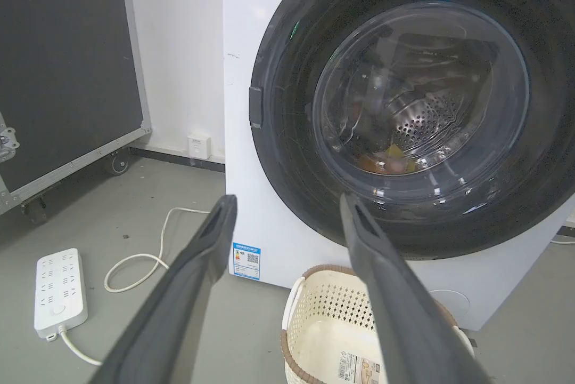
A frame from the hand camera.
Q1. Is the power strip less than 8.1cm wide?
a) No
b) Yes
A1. a

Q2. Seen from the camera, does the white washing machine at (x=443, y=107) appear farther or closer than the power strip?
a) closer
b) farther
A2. a

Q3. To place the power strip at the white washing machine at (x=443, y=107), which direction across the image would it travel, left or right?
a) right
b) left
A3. a

